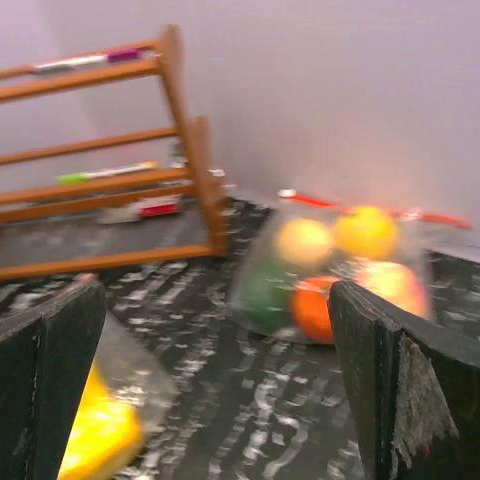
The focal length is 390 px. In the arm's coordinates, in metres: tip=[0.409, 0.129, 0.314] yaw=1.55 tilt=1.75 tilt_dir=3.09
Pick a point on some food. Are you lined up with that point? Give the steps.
Food: pixel (365, 232)
Spot straight below the gripper: below the image
Offset right in the image: about 0.134 m
Offset up in the image: about 0.275 m
Image right, in the arm's axes = (cos(yaw), sin(yaw)) = (cos(1.55), sin(1.55)) = (0.021, 1.000)
Image up, in the arm's axes = (-sin(yaw), cos(yaw)) = (-1.000, 0.021)
Move = offset right * image right + offset up * image up = 0.134 * (0.021, 1.000) + 0.275 * (-1.000, 0.021) = (-0.272, 0.140) m
New position = tip + move = (0.409, 0.129) + (-0.272, 0.140) = (0.137, 0.269) m
Distance to move = sqrt((-0.272)^2 + 0.140^2) = 0.306 m
Lined up (within 0.02 m)? 0.306 >= 0.02, so no
